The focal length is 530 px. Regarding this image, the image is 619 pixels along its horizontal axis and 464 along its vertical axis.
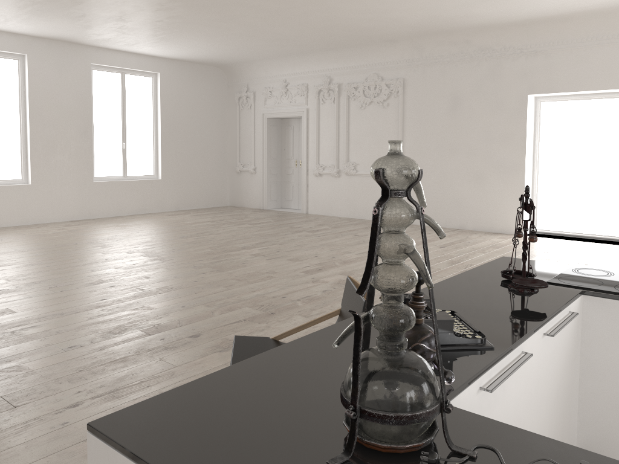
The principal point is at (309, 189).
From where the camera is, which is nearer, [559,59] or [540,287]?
[540,287]

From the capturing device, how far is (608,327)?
2403 millimetres

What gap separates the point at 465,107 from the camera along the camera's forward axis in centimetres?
1053

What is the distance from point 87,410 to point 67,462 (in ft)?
1.76

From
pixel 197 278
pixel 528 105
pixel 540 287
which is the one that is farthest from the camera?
pixel 528 105

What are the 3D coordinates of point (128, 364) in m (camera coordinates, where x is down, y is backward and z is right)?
(1.25, -3.79, -1.29)

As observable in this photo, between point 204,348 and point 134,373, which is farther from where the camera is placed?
point 204,348

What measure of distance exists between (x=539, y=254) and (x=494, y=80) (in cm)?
369

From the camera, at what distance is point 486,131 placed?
33.7 feet

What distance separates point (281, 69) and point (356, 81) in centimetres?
230

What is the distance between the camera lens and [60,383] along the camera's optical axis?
3472mm

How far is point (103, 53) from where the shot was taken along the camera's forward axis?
39.4ft

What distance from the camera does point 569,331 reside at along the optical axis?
2.31m

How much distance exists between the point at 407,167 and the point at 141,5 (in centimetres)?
837

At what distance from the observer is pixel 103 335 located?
439cm

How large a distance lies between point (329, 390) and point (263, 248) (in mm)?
7048

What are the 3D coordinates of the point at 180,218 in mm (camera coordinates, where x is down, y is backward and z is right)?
(662, -12141, -2932)

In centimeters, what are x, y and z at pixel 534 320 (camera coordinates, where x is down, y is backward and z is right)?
(49, -201, 85)

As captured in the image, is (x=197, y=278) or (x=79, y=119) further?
(x=79, y=119)

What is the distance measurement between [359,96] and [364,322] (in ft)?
36.7

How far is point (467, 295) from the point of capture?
93.2 inches

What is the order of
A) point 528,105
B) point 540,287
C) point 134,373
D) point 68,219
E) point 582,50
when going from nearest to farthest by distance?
point 540,287, point 134,373, point 582,50, point 528,105, point 68,219

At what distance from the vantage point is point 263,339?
3.18 m
